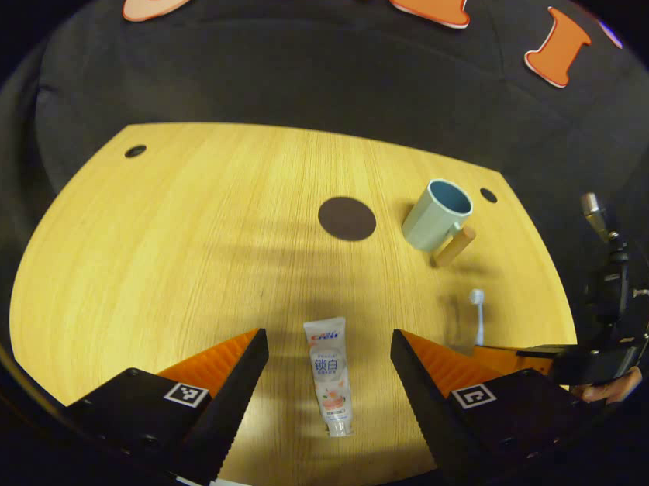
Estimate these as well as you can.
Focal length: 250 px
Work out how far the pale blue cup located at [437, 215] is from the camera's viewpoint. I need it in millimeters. 336 mm
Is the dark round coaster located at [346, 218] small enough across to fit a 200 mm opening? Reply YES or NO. YES
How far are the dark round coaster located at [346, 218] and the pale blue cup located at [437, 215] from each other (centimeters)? 15.7 cm
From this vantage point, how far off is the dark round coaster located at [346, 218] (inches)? 16.9 in
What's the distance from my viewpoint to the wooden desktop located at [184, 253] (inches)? 12.7 in
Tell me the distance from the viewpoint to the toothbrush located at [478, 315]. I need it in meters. 0.346 m
